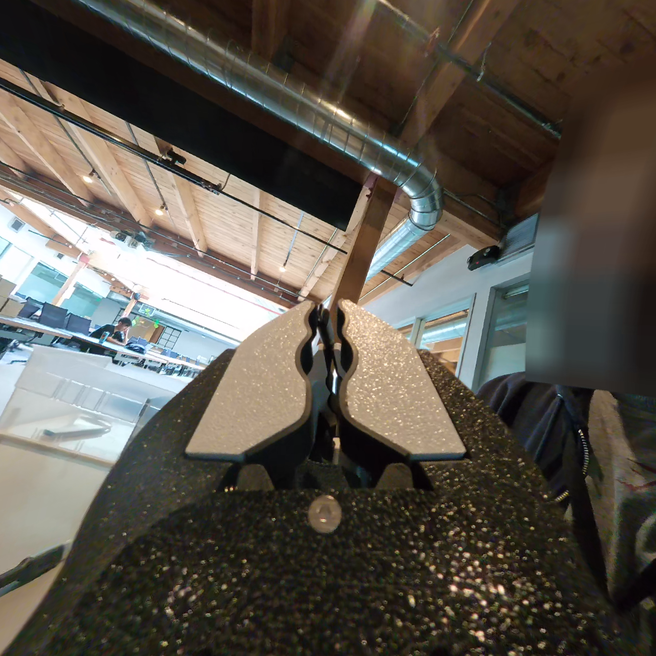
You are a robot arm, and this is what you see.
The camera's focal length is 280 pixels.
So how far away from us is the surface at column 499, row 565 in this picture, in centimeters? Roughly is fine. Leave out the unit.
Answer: 4
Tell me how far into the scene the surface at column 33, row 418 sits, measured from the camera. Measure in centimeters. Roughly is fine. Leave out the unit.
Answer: 32
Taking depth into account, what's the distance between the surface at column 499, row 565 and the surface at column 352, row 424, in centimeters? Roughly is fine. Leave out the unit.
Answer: 4
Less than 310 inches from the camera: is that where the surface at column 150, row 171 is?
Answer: Yes
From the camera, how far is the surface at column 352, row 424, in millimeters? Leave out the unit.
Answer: 69
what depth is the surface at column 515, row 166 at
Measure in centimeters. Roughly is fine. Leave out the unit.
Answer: 245
